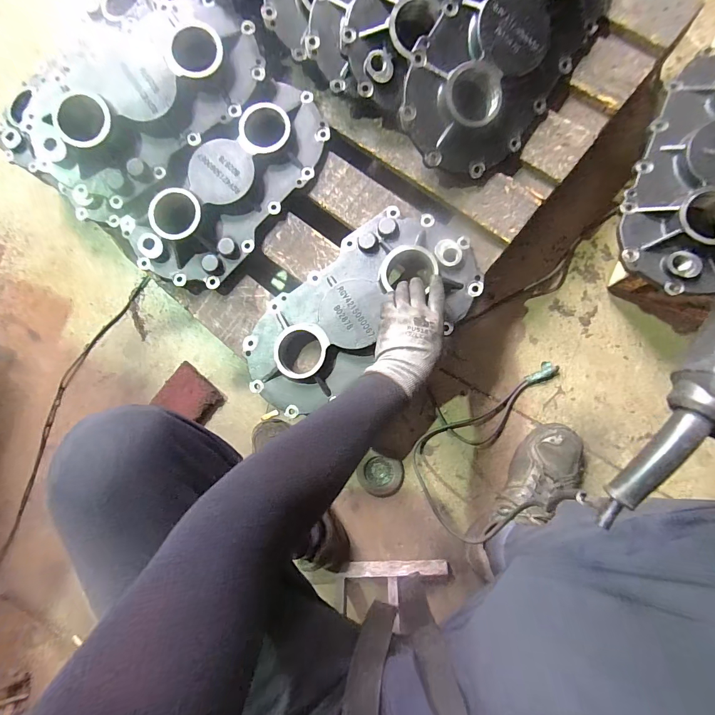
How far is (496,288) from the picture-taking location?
0.70 meters

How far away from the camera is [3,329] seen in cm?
88.7

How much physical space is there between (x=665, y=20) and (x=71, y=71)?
0.94m

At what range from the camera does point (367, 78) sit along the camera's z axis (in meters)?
0.56

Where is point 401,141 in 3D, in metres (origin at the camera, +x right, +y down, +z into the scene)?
(0.076, -0.370, 0.618)

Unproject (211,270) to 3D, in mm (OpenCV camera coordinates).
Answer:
(-252, -150, 622)

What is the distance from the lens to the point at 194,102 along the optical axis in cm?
59.2

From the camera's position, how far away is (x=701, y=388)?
16.1 cm

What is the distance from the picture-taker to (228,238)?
62.0 cm

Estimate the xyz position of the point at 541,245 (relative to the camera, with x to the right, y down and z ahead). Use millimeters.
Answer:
(356, -218, 699)

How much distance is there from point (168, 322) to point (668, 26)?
103.1 cm

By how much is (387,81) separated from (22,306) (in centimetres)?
97.1

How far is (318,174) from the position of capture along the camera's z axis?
2.076 feet

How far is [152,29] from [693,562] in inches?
37.17

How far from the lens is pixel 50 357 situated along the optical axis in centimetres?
88.3

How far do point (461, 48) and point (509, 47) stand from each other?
0.07 m

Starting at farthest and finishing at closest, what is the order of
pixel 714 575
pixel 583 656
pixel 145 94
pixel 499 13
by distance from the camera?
1. pixel 145 94
2. pixel 499 13
3. pixel 583 656
4. pixel 714 575

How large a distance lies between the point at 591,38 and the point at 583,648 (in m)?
0.83

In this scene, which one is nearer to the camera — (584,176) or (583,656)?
(583,656)

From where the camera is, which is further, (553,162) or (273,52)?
(273,52)

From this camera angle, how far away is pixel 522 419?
0.67m

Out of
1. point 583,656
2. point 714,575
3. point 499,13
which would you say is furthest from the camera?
point 499,13

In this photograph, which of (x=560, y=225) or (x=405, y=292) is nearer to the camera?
(x=405, y=292)
